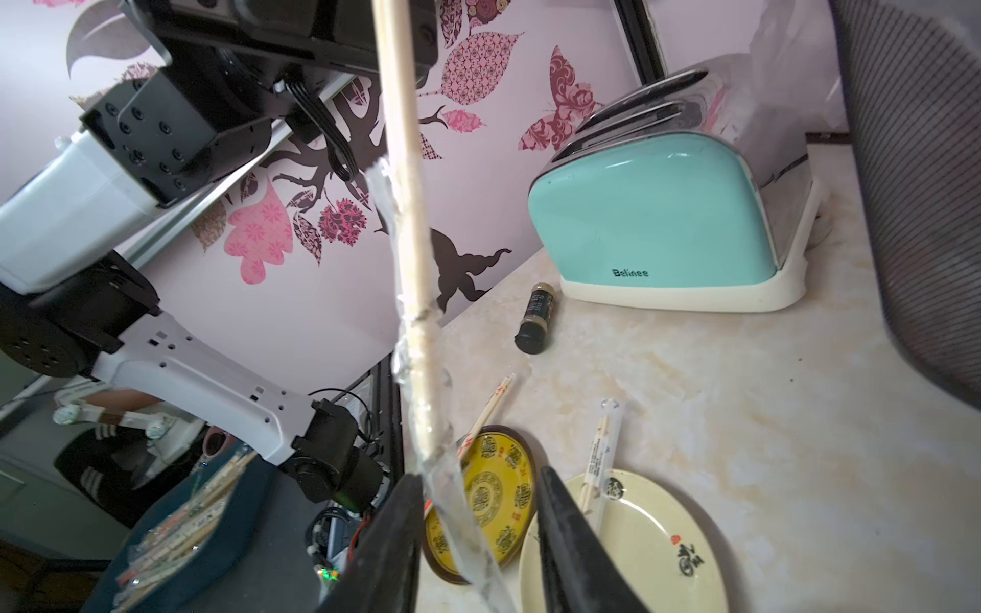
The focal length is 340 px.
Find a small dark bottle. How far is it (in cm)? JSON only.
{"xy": [529, 339], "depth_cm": 48.5}
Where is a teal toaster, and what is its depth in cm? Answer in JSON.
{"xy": [676, 198], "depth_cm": 31.6}
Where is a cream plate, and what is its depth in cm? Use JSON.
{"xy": [655, 543], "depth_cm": 26.7}
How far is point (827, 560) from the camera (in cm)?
21.6
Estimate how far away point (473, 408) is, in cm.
49.8
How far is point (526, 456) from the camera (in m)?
0.38
